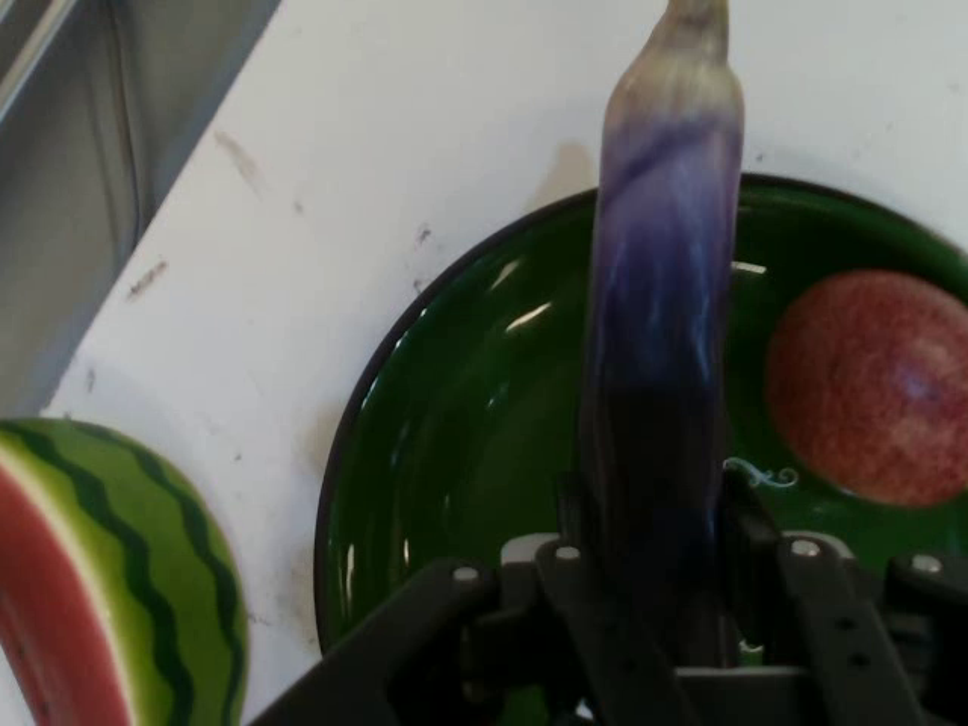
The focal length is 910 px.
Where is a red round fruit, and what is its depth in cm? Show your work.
Pixel: (868, 351)
Opposite edges: (866, 271), (866, 496)
Span in pixels = 496 − 271 = 225 px
Real span ≈ 6.1 cm
Distance = focal length × real span / span in pixels = 910 × 6.1 / 225 = 24.7 cm
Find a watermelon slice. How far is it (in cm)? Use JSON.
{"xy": [123, 613], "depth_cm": 25.0}
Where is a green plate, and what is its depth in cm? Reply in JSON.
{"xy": [451, 446], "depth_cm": 29.5}
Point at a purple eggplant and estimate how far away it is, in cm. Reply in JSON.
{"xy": [654, 415], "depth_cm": 16.3}
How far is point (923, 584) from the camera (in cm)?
13.3
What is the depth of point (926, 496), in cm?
24.3
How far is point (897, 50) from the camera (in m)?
0.304
